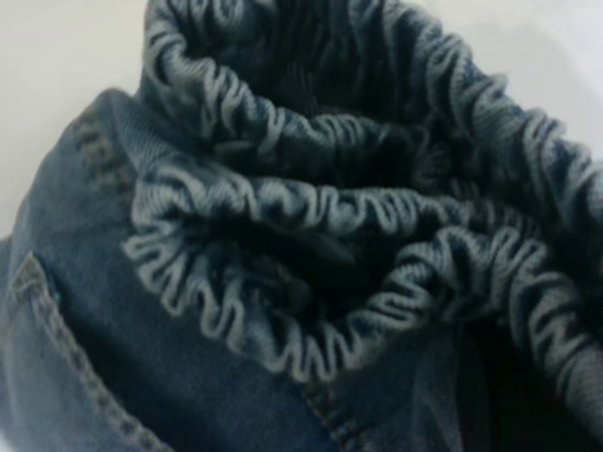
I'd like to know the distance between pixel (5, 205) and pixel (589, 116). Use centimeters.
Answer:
around 38.6 centimeters
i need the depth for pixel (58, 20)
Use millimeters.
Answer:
around 323 millimeters
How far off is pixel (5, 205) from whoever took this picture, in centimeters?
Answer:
around 27.6 centimeters
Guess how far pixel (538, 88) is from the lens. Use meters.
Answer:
around 0.418 meters
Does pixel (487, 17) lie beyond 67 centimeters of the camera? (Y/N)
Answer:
N
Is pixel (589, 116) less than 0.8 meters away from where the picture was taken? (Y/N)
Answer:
Y
